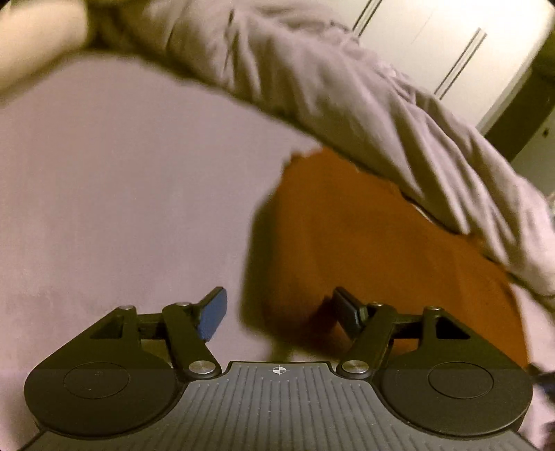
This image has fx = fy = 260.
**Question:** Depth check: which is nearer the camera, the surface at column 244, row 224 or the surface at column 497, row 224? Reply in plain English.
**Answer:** Checking the surface at column 244, row 224 against the surface at column 497, row 224, the one with less depth is the surface at column 244, row 224.

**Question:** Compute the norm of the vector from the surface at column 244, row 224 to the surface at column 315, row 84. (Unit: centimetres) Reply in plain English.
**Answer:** Measured in 3D, the distance from the surface at column 244, row 224 to the surface at column 315, row 84 is 23.5cm.

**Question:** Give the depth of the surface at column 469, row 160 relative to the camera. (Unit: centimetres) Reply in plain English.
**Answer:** Relative to the camera, the surface at column 469, row 160 sits at a depth of 36.4cm.

